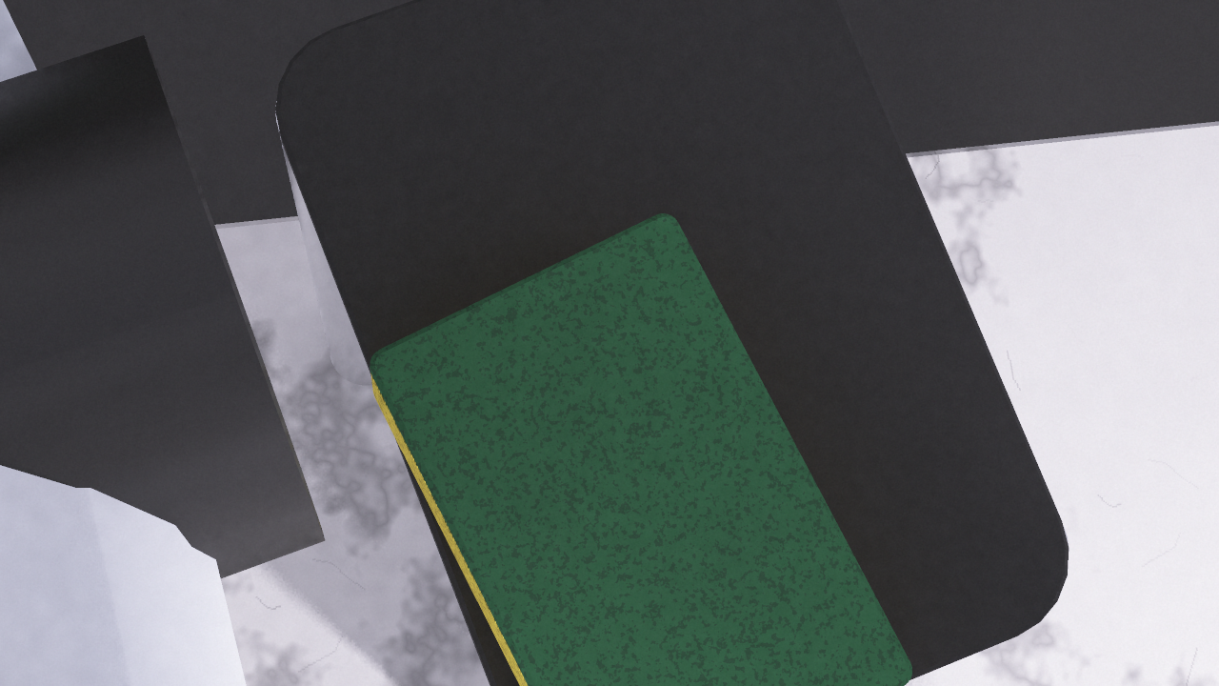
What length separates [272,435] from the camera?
31.4 cm

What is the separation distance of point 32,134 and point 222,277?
36 millimetres

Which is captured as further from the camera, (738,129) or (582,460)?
(738,129)

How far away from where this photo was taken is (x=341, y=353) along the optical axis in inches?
26.61

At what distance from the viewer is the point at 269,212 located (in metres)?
1.52

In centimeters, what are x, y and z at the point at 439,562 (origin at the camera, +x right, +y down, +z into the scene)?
(-5.5, 7.1, 71.5)

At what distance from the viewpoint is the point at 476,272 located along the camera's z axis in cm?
45.1

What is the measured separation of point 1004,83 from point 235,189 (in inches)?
21.74

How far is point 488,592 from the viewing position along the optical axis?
15.99 inches

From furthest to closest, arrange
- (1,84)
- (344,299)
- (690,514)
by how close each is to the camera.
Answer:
(344,299)
(690,514)
(1,84)

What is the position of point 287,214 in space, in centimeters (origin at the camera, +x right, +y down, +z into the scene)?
(-22.3, -8.9, 152.1)

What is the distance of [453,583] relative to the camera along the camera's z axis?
439 millimetres

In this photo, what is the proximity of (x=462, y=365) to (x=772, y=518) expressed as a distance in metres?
0.07

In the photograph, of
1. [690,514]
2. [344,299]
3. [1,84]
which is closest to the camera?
[1,84]

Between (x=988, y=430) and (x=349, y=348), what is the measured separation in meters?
0.26

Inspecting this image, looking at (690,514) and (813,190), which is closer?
(690,514)

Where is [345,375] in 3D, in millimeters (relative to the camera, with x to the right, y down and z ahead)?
(-86, 11, 716)

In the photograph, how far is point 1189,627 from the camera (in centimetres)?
73.2

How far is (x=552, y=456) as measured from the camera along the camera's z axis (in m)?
0.41

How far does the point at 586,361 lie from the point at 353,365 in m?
0.28

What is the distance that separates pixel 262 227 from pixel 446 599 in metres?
0.14

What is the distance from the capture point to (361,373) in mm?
700
